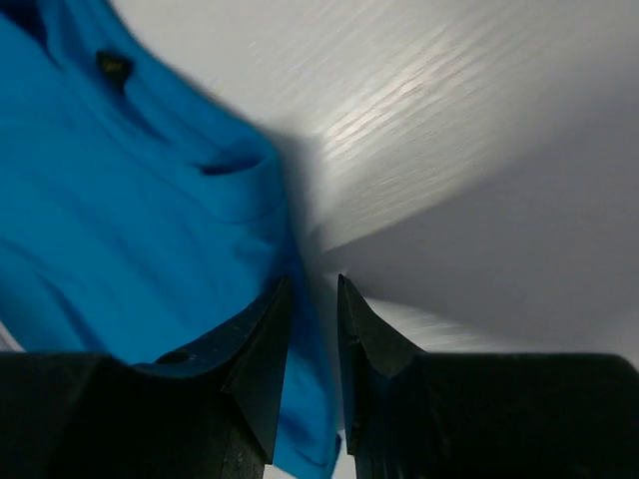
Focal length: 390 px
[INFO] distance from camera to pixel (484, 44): 9.1 centimetres
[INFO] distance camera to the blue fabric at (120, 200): 20.9 centimetres
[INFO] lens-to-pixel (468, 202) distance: 11.1 centimetres
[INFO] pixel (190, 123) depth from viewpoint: 15.7 centimetres
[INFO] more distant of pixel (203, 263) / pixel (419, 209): pixel (203, 263)
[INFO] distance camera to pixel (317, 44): 11.5 centimetres
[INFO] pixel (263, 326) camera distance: 9.6 centimetres
